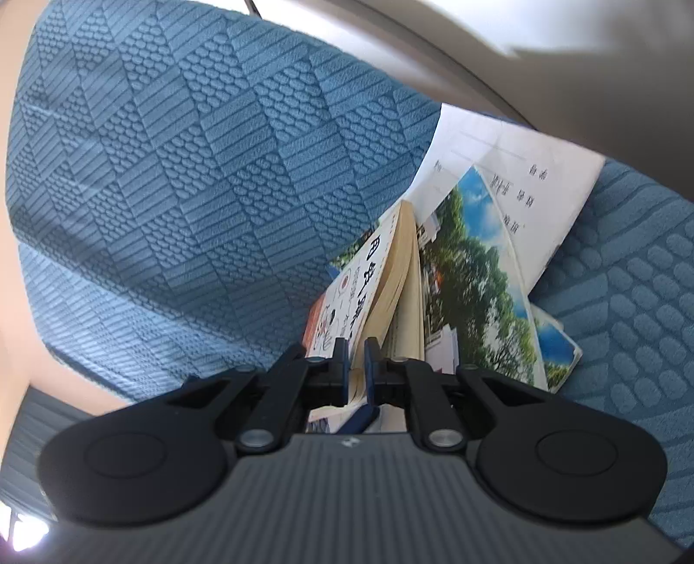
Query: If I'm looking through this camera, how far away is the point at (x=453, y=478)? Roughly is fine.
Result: Seen from the camera, the point at (x=453, y=478) lies at a depth of 0.05 m.
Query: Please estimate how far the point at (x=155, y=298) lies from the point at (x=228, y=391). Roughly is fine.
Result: Measured point to point, the point at (x=155, y=298) and the point at (x=228, y=391) are 0.36 m apart.
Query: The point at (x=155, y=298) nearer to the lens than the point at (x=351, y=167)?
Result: no
